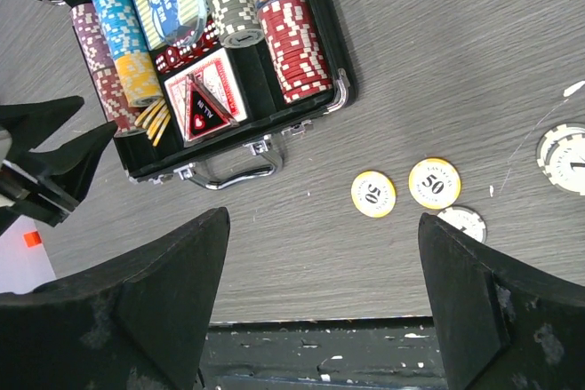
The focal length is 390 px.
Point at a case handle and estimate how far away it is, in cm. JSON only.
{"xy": [259, 147], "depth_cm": 33.6}
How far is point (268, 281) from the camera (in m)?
0.413
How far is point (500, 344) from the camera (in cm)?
8.0
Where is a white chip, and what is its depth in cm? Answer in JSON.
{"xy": [374, 194], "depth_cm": 32.2}
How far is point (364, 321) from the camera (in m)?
0.363
